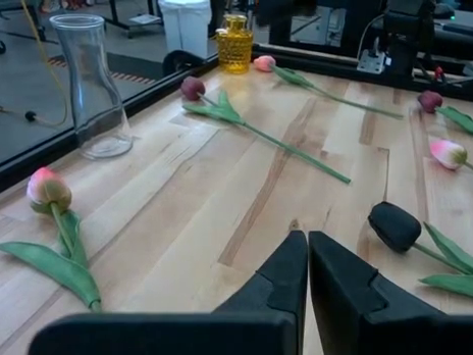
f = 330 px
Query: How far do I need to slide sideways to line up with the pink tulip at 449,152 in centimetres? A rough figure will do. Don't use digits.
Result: Twenty centimetres to the right.
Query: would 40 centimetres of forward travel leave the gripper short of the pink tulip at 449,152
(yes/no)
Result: No.
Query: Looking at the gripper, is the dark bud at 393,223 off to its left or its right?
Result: Right.
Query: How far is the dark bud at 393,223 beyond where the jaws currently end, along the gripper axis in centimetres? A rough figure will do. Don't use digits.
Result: Sixteen centimetres.
